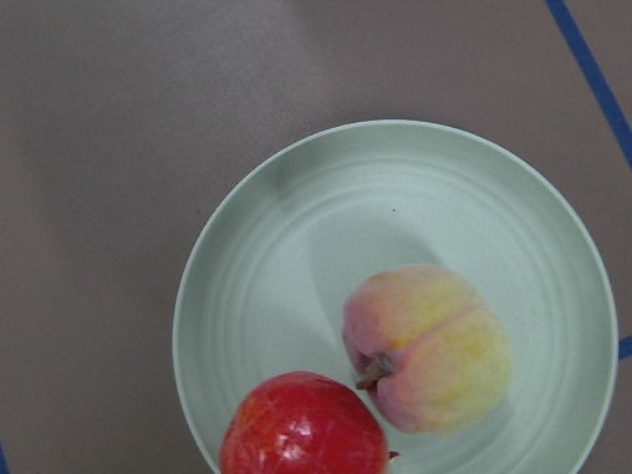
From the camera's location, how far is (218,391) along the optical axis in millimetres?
308

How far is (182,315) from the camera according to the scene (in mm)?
304

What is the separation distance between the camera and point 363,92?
34.7 centimetres

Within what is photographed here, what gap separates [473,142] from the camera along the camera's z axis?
1.022 ft

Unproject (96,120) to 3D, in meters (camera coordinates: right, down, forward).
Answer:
(-0.135, -0.072, 0.349)

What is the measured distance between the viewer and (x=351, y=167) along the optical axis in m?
0.328

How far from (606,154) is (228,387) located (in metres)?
0.255

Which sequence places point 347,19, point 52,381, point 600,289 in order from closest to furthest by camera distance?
1. point 600,289
2. point 52,381
3. point 347,19

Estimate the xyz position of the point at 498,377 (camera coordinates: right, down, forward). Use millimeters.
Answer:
(80, 61, 253)

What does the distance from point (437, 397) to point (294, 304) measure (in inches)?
4.24

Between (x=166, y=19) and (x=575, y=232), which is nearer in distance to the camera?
(x=575, y=232)

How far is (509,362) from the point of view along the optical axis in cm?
26.1

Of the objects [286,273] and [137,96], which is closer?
[286,273]

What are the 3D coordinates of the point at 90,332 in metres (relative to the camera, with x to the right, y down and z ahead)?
(-0.133, 0.056, 0.333)

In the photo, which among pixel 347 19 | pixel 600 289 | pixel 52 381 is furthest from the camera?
pixel 347 19

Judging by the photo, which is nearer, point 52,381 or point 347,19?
point 52,381

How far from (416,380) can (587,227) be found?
15.9 cm

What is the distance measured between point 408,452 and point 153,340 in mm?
157

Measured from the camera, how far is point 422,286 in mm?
260

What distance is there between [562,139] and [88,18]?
299 millimetres

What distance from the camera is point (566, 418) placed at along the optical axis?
0.305m

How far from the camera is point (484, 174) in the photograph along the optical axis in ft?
1.049

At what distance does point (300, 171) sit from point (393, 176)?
0.176ft
